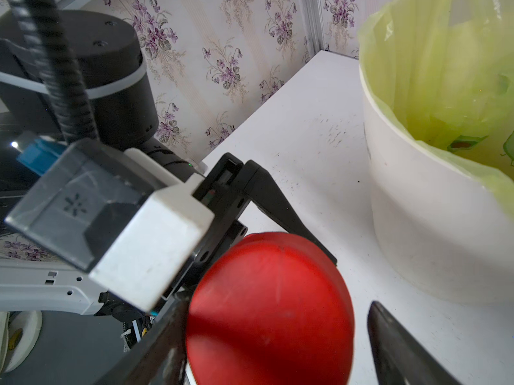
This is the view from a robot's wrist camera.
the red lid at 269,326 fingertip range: 1.4 cm
